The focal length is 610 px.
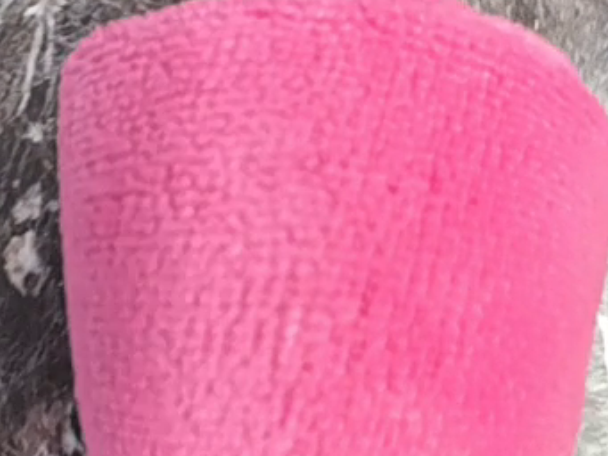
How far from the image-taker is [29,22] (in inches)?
6.33

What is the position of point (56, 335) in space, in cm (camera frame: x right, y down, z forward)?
(-6.3, 2.7, 14.5)

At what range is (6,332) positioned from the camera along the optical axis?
0.145 m

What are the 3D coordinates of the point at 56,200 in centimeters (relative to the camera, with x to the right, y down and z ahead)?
(-6.4, -0.8, 15.1)

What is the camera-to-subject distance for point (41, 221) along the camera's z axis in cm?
15.0

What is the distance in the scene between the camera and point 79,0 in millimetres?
161

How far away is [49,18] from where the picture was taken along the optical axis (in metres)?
0.160

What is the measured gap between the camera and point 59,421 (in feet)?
0.461

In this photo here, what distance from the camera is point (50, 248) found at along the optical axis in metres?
0.148

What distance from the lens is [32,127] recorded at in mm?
155

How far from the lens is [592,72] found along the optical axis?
14.9cm
